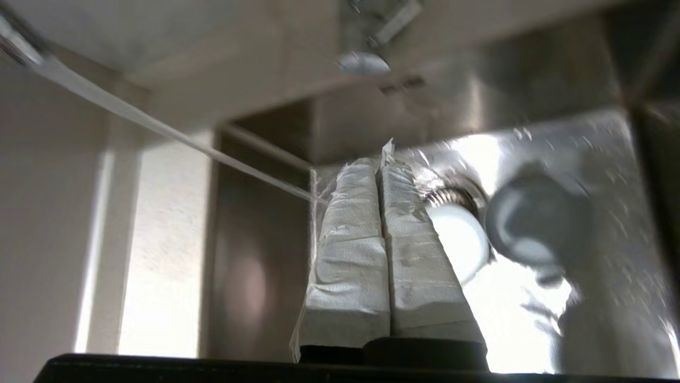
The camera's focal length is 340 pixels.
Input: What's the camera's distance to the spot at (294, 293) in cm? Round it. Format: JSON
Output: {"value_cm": 58}
